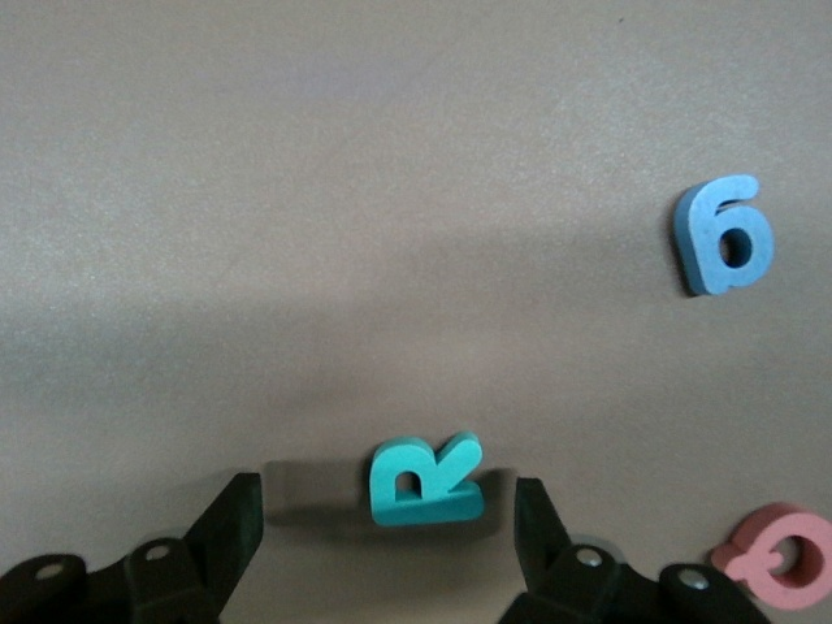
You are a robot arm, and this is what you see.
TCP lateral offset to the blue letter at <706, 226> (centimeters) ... right: 9.3
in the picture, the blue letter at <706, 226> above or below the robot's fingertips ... above
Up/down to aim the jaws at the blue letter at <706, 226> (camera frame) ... up
